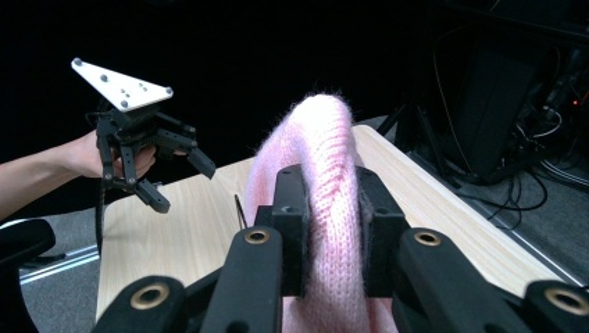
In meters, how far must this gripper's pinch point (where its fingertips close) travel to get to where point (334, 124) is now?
0.024

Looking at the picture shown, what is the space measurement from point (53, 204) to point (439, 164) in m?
1.772

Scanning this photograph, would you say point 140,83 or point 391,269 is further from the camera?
point 140,83

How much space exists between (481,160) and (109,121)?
153.2 cm

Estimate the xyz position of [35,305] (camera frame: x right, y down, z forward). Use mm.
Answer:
(-990, 535, 1150)

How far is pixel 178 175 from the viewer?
126.8 cm

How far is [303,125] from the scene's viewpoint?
10.6 centimetres

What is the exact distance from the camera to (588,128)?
4.703 feet

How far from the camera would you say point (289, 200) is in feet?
0.271

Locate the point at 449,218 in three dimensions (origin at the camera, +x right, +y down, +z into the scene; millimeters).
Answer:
(261, 88, 506)

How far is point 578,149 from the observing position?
1505mm

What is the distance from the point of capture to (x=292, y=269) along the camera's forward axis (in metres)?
0.079

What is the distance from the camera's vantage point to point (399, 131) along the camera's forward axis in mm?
1654

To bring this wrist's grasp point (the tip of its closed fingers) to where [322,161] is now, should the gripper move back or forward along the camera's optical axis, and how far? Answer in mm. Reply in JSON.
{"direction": "back", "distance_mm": 20}

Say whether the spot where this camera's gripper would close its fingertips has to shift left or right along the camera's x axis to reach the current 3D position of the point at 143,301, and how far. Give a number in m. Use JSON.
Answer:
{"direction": "left", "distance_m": 0.036}

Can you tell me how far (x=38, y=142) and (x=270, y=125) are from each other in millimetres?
872

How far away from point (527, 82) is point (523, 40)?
15.3 cm

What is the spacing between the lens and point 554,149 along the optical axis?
147.1 cm

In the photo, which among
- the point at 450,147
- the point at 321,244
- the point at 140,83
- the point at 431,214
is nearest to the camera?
the point at 321,244

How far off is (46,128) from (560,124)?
212.6 centimetres

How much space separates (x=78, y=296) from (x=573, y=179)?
224.7 centimetres

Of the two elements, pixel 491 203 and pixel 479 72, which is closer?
pixel 479 72

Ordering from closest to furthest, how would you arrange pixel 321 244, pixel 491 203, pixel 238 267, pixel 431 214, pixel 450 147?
pixel 238 267 < pixel 321 244 < pixel 431 214 < pixel 491 203 < pixel 450 147

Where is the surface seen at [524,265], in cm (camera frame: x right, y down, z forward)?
(33.2, 14.4, 43.2)

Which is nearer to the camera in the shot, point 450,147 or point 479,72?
point 479,72

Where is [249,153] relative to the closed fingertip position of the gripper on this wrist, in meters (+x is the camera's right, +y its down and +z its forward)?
(-0.221, -0.068, 1.325)

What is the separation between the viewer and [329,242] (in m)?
0.082
